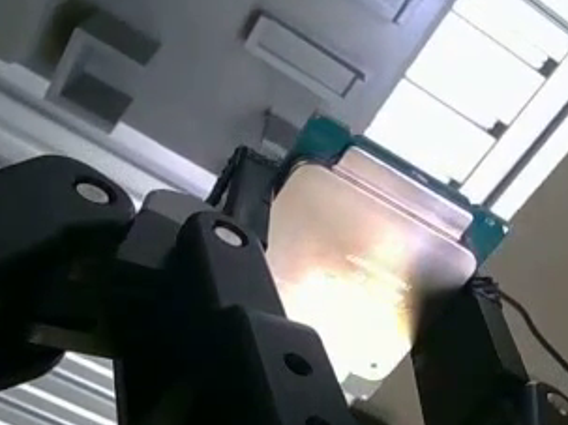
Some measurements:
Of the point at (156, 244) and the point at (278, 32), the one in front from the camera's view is the point at (156, 244).
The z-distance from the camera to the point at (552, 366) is 57.1 in.
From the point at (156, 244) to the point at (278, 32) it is 10.3 in.
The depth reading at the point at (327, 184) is 5.3 in.
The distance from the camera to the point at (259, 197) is 5.1 in.
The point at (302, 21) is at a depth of 14.1 in.
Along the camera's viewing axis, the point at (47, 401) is 19.2 in out.
